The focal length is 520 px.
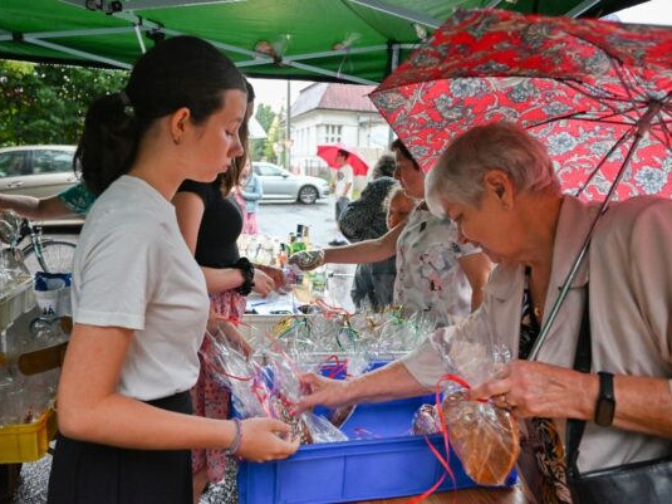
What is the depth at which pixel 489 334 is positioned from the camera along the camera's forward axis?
4.89ft

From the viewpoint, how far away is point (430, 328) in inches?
95.3

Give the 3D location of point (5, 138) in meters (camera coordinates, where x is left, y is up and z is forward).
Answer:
(7.53, 2.58, 11.60)

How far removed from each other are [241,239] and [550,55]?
403 centimetres

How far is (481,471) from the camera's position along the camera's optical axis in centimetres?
118

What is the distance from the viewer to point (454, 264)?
8.17 feet

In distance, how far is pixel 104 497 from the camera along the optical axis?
1.16 metres

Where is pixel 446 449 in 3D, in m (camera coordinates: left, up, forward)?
(-0.26, -0.47, 1.24)

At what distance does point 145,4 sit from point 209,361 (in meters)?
2.20

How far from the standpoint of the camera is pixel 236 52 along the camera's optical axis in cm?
394

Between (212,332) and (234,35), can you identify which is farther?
(234,35)

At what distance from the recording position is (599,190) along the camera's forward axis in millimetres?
1794

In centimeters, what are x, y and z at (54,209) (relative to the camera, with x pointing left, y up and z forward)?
(137, 21, 248)

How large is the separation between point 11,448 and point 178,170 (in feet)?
5.70

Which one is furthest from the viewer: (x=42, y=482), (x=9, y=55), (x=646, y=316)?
(x=9, y=55)

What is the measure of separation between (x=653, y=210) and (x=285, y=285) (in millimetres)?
2047

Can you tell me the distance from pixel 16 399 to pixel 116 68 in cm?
288

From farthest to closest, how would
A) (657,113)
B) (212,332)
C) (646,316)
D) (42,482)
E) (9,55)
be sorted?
(9,55) > (42,482) > (212,332) > (657,113) > (646,316)

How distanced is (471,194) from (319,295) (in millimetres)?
2151

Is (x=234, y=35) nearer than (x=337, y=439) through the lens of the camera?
No

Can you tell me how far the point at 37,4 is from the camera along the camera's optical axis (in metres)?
3.22

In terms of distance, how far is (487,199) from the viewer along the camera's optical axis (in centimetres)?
136

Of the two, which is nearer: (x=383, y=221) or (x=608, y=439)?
(x=608, y=439)
